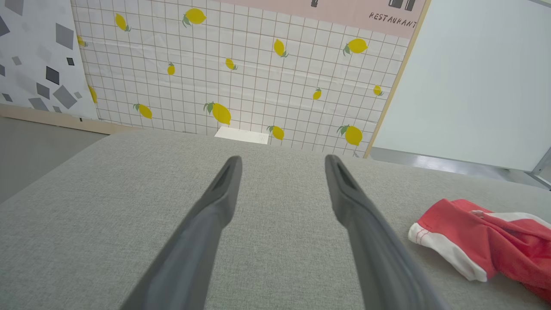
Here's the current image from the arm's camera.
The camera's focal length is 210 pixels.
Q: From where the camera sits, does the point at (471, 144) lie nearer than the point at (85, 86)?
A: no
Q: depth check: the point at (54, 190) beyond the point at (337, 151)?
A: no
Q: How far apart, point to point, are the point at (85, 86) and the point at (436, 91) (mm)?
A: 1602 millimetres
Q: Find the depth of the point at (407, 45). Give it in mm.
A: 751 millimetres
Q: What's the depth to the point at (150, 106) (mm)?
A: 908 millimetres
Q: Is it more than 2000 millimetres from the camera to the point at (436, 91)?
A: no
